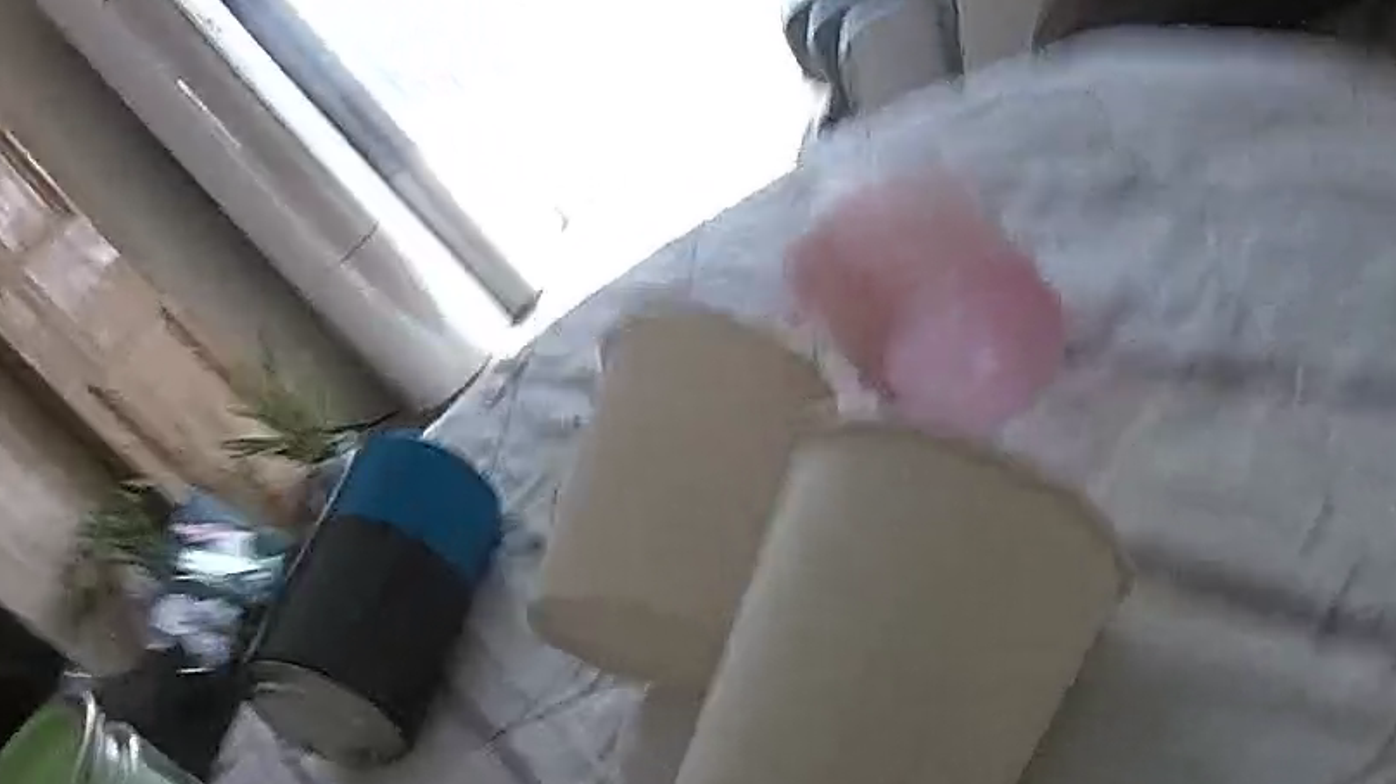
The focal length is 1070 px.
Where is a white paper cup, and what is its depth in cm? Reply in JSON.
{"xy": [930, 593], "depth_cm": 17.5}
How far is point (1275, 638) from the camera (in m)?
0.188
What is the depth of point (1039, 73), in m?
0.411
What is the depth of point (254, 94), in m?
2.192
